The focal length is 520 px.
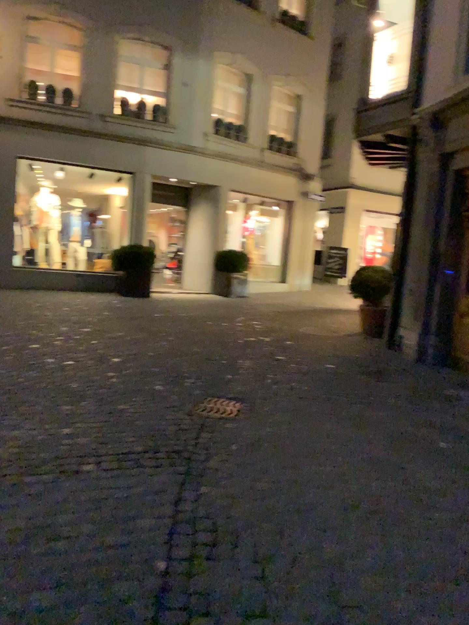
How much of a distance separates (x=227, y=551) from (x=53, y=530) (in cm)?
78

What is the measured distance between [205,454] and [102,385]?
1591 mm

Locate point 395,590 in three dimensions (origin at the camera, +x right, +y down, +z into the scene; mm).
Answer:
(648, 1141, 2072)

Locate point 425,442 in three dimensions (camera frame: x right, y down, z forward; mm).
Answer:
(1389, 989, 3762)

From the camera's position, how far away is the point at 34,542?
2.21 m

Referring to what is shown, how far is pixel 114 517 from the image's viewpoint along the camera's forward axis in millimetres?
2477

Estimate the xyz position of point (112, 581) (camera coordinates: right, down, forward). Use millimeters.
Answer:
(-474, 1076, 2025)

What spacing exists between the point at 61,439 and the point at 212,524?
4.34 ft

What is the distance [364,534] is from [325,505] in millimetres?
308

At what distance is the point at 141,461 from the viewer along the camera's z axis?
10.3 ft

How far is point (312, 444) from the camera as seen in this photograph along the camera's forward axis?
142 inches

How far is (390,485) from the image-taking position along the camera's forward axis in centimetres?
302

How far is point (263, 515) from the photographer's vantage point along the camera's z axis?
261cm

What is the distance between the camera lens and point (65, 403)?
13.2 feet

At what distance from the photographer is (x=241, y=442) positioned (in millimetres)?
3609

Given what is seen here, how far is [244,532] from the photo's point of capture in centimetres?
244
